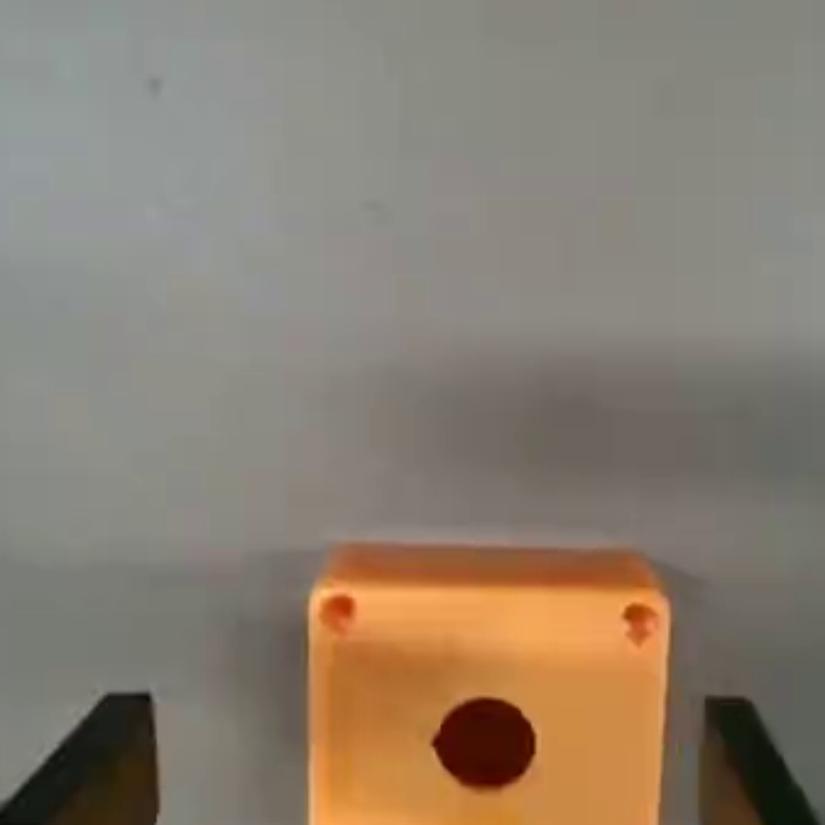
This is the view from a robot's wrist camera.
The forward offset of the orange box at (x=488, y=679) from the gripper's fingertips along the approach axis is 4.7 centimeters.
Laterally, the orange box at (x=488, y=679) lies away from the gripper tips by 0.8 centimeters right.
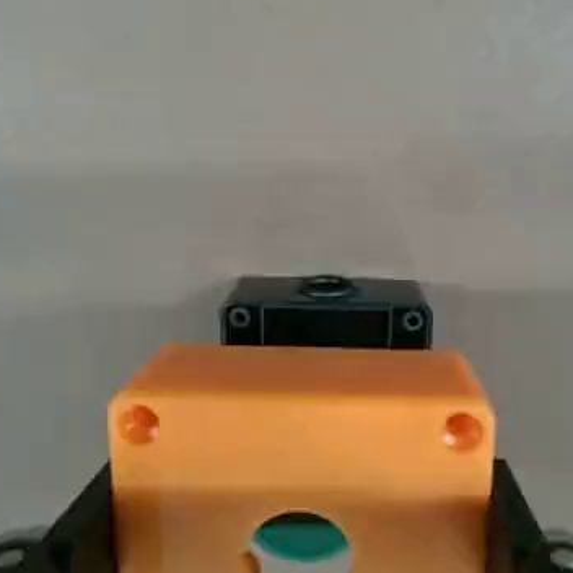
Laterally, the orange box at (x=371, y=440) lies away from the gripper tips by 1.4 centimeters right.
